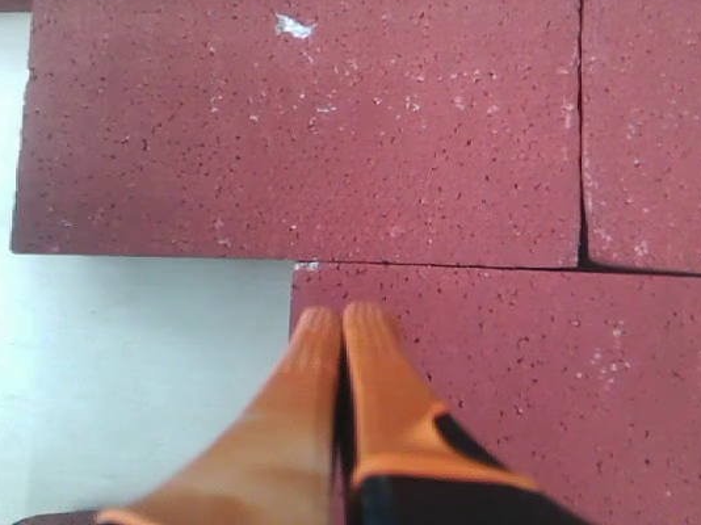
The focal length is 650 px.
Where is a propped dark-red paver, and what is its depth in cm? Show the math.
Location: (620, 387)
Edges: (528, 472), (536, 271)
Apparent size = √((536 - 528)² + (472 - 271)²) = 201 px
Physical size ≈ 7.4 cm
Depth = focal length · physical size / apparent size = 650 · 7.4 / 201 = 23.9 cm
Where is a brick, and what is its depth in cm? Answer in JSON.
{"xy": [675, 40], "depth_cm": 25.0}
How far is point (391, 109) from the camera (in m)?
0.266
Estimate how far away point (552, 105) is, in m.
0.256
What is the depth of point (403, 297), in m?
0.255
